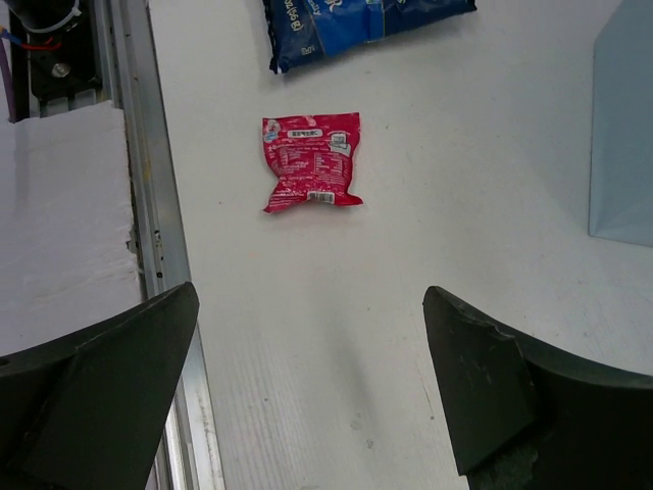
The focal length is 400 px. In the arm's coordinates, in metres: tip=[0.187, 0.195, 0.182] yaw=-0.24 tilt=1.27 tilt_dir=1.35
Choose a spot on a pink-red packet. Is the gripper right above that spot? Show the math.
Pink-red packet: pixel (311, 159)
Going straight down, the gripper lands at: (329, 354)
Error right in the picture ~ -0.015 m
Error up in the picture ~ 0.159 m
Picture right, in the arm's axes = (cos(yaw), sin(yaw)) = (cos(-0.24), sin(-0.24)) = (0.971, -0.238)
Picture up, in the arm's axes = (-sin(yaw), cos(yaw)) = (0.238, 0.971)
Move = error right * picture right + error up * picture up = -0.015 * (0.971, -0.238) + 0.159 * (0.238, 0.971) = (0.023, 0.158) m
New position = tip + move = (0.187, 0.195) + (0.023, 0.158) = (0.210, 0.353) m
Length of the move = sqrt(0.023**2 + 0.158**2) = 0.160 m
Lined up (within 0.02 m)? 0.160 >= 0.02, so no
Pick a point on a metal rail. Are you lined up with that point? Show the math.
Metal rail: pixel (154, 204)
Going straight down, the gripper lands at: (329, 354)
Error right in the picture ~ -0.163 m
Error up in the picture ~ 0.134 m
Picture right, in the arm's axes = (cos(yaw), sin(yaw)) = (cos(-0.24), sin(-0.24)) = (0.971, -0.238)
Picture up, in the arm's axes = (-sin(yaw), cos(yaw)) = (0.238, 0.971)
Move = error right * picture right + error up * picture up = -0.163 * (0.971, -0.238) + 0.134 * (0.238, 0.971) = (-0.126, 0.169) m
New position = tip + move = (0.187, 0.195) + (-0.126, 0.169) = (0.061, 0.364) m
Length of the move = sqrt((-0.126)**2 + 0.169**2) = 0.211 m
Lined up (within 0.02 m)? 0.211 >= 0.02, so no
